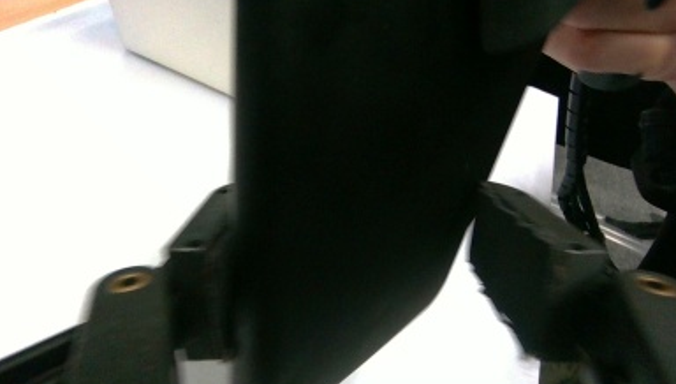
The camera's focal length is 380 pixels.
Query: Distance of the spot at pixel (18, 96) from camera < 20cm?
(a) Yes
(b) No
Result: (b) No
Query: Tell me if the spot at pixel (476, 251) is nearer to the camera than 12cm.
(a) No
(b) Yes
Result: (b) Yes
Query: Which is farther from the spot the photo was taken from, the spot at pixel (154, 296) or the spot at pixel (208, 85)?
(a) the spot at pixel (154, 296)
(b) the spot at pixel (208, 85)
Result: (b) the spot at pixel (208, 85)
